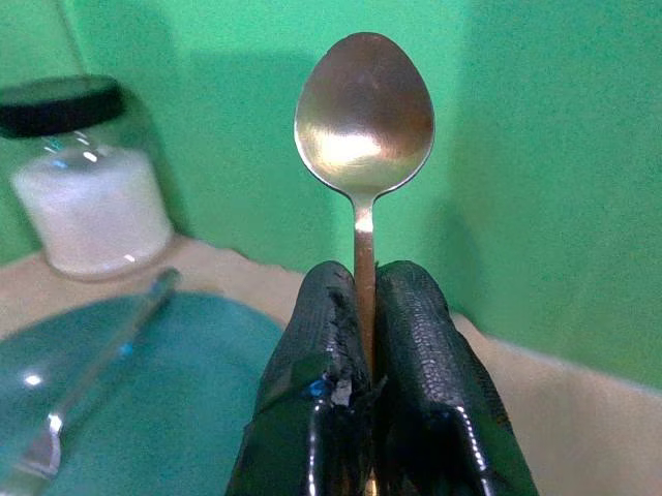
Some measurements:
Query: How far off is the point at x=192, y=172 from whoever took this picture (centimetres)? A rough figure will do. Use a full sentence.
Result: The range from the camera to the point at x=192, y=172 is 35 centimetres.
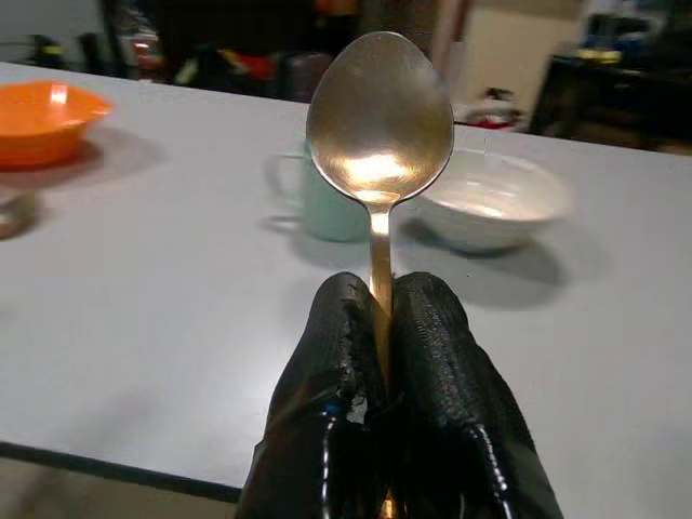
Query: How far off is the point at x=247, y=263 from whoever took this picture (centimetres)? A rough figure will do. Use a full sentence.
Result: The range from the camera to the point at x=247, y=263 is 37 centimetres.
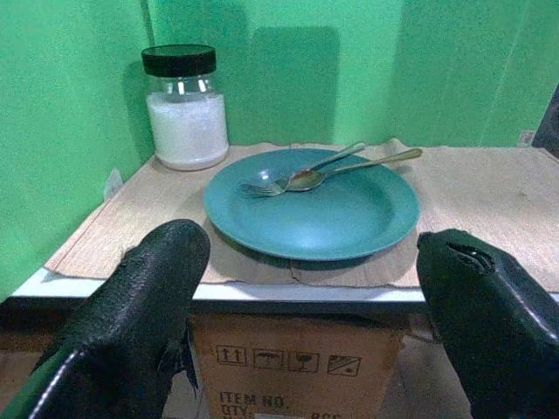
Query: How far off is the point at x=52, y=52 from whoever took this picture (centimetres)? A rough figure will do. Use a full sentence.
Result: The range from the camera to the point at x=52, y=52 is 35 centimetres.
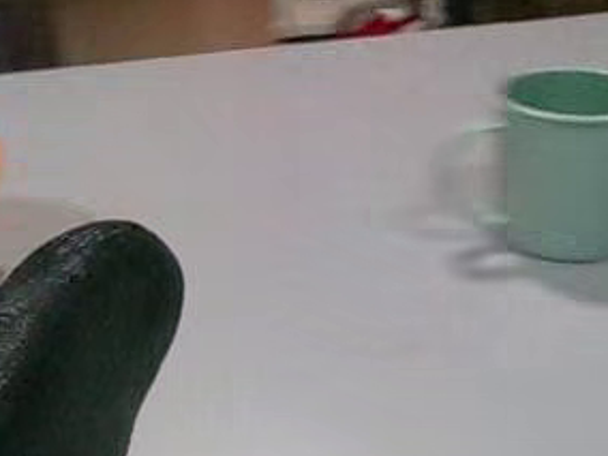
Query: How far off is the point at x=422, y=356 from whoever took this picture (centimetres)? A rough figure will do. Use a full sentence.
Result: The range from the camera to the point at x=422, y=356 is 37 centimetres.
